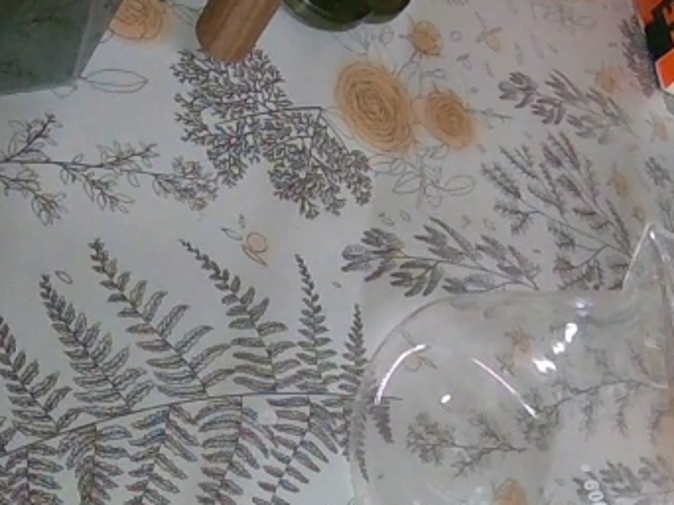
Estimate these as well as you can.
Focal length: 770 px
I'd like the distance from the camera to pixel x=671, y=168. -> 45.0 centimetres
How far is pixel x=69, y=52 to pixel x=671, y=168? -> 35.1 centimetres
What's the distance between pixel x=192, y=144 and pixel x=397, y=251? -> 8.9 centimetres
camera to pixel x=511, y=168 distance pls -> 35.7 centimetres
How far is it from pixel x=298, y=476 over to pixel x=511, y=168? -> 18.5 centimetres
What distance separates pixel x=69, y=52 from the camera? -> 21.4 centimetres
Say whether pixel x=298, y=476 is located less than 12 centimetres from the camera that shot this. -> No
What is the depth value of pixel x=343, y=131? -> 29.9 centimetres
